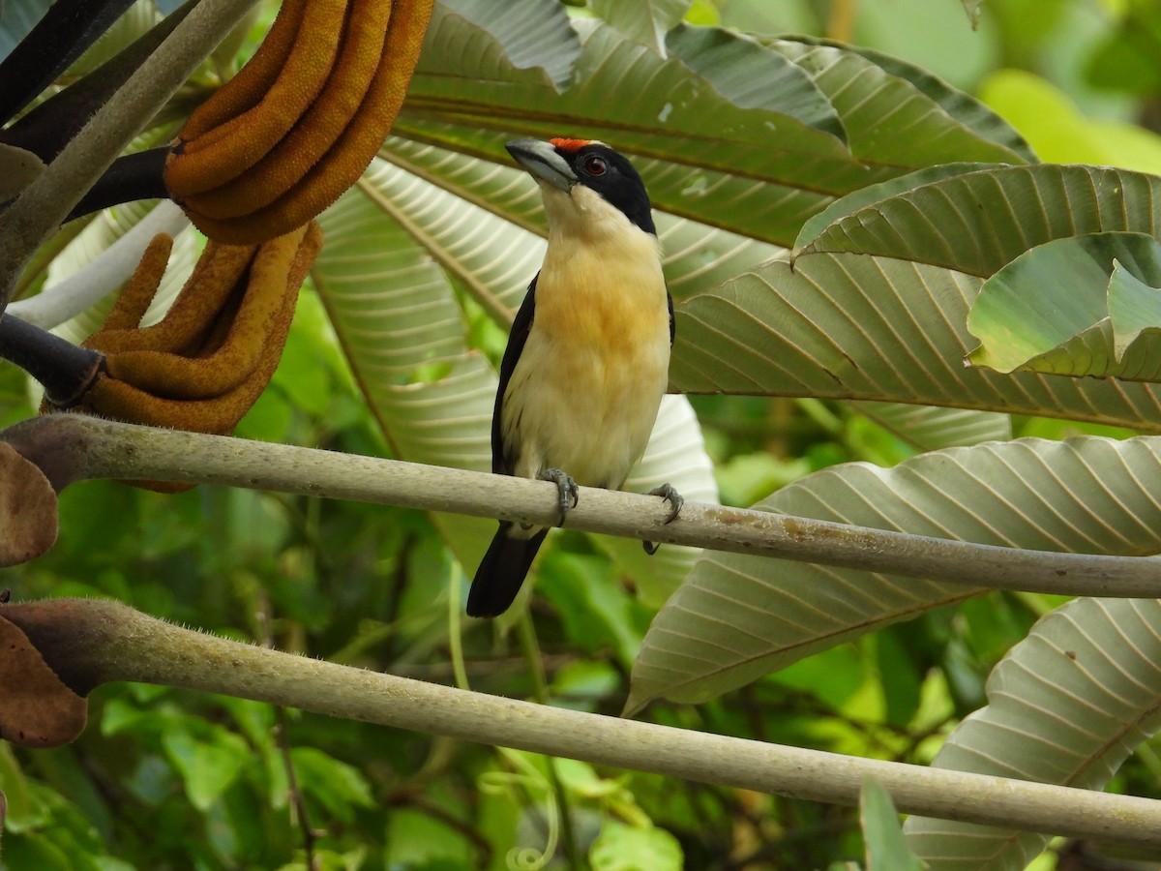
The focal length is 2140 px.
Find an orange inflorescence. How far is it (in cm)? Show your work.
Pixel: (201, 337)
Endpoints: (104, 416), (319, 230)
Size in the image = √((319 − 104)² + (416 − 230)²) = 284 px
Physical size ≈ 8.3 cm
Distance from the camera = focal length × physical size ÷ size in the image = 2140 × 8.3 ÷ 284 = 62.5 cm
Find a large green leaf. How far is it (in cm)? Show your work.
Pixel: (702, 116)
Endpoints: (414, 83), (1023, 158)
Size in the image = √((1023 − 414)² + (158 − 83)²) = 614 px
Physical size ≈ 20.7 cm
Distance from the camera = focal length × physical size ÷ size in the image = 2140 × 20.7 ÷ 614 = 72.1 cm
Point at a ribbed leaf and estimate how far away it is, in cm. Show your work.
Pixel: (428, 325)
Endpoints: (350, 193), (681, 576)
Size in the image = √((681 − 350)² + (576 − 193)²) = 506 px
Physical size ≈ 19.7 cm
Distance from the camera = focal length × physical size ÷ size in the image = 2140 × 19.7 ÷ 506 = 83.3 cm
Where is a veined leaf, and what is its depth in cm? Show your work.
Pixel: (526, 210)
Endpoints: (383, 155), (766, 259)
Size in the image = √((766 − 383)² + (259 − 155)²) = 397 px
Physical size ≈ 15.2 cm
Distance from the camera = focal length × physical size ÷ size in the image = 2140 × 15.2 ÷ 397 = 81.9 cm
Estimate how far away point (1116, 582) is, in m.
0.56
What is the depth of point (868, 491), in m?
0.68
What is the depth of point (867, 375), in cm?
65.2
